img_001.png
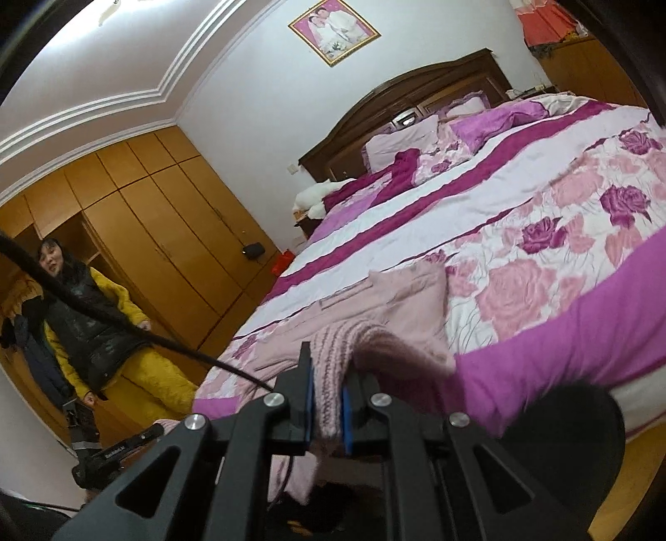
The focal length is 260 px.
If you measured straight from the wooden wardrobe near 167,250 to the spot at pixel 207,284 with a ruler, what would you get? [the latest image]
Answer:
0.48 metres
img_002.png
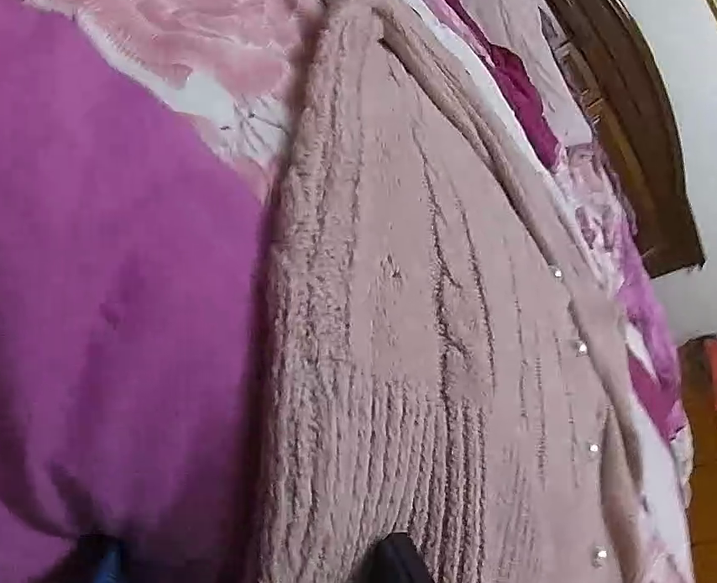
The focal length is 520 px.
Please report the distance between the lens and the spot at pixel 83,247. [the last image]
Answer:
0.07 metres
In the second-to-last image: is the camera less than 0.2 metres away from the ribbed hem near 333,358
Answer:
yes
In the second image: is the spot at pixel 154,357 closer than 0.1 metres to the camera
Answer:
yes
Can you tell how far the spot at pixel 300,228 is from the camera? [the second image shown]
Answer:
0.11 metres
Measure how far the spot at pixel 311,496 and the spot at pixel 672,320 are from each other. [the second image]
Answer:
2.82 metres
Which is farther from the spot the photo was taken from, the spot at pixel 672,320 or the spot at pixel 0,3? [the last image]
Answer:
the spot at pixel 672,320
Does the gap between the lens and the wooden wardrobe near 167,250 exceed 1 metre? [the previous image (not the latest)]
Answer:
yes
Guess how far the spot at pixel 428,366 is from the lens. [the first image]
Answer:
0.15 metres
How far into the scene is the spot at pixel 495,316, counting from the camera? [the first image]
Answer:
0.26 metres
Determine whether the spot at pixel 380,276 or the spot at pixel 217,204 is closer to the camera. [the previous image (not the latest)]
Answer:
the spot at pixel 380,276
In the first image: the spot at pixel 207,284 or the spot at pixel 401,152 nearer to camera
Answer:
the spot at pixel 401,152
